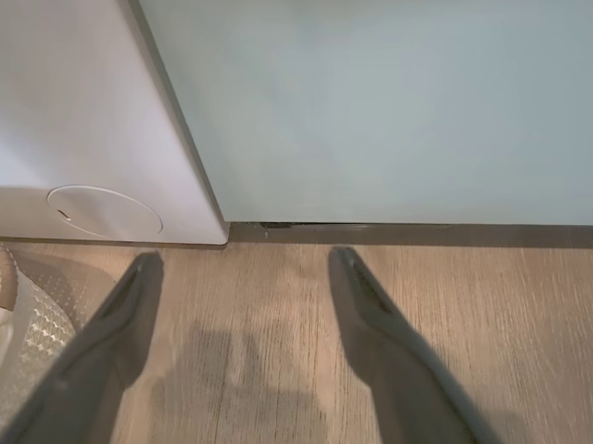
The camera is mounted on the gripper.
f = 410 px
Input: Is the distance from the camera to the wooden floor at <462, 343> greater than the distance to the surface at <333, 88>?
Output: yes
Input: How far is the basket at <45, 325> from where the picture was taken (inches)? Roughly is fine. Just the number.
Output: 13
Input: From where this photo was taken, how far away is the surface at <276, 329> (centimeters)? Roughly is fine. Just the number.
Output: 40
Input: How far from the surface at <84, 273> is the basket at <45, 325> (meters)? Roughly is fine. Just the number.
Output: 0.12
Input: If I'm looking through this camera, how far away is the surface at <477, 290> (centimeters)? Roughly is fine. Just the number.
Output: 42
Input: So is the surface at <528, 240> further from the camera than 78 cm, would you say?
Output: no
